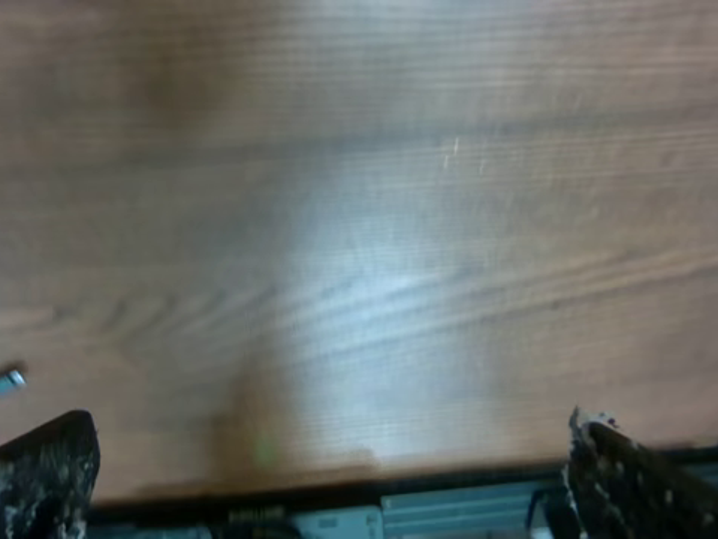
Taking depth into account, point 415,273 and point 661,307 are 18 centimeters apart.
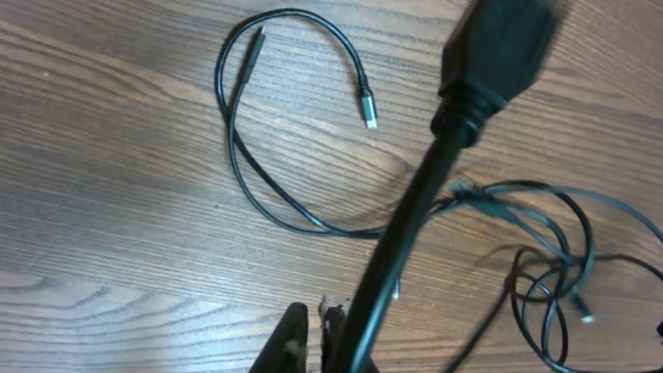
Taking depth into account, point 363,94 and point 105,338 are 27 centimeters apart.
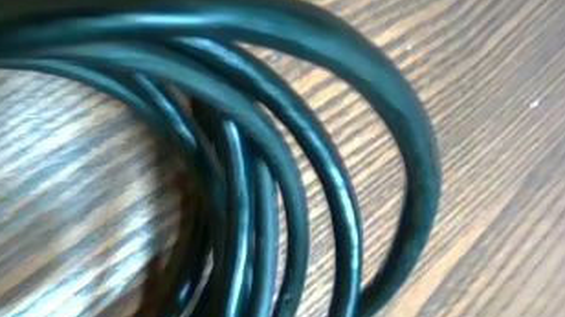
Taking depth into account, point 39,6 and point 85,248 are 6 centimeters apart.
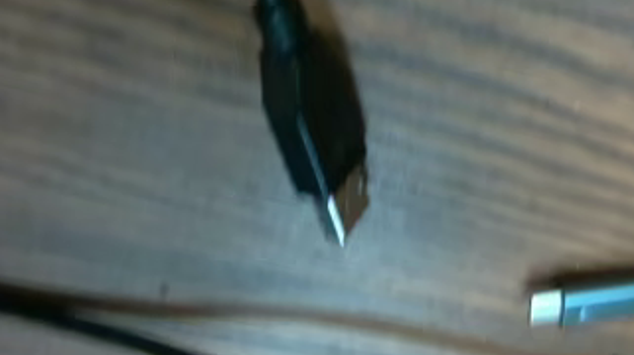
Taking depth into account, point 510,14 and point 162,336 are 11 centimeters apart.
